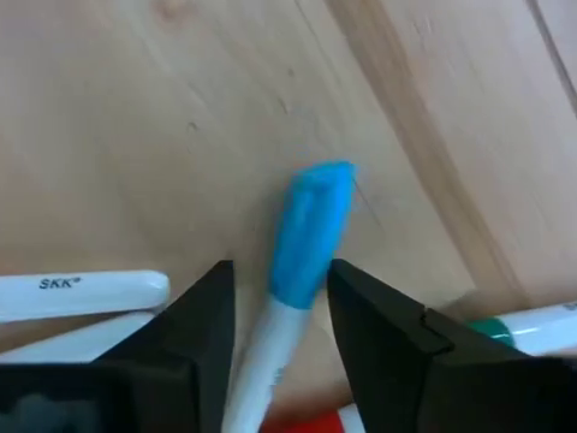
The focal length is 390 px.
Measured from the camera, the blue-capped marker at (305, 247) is 9.9 cm away.
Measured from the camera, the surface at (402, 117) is 10.4 cm away.
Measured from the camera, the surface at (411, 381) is 6.7 cm away.
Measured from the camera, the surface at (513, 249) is 11.5 cm away.
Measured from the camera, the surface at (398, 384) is 7.1 cm away.
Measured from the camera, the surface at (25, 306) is 9.4 cm away.
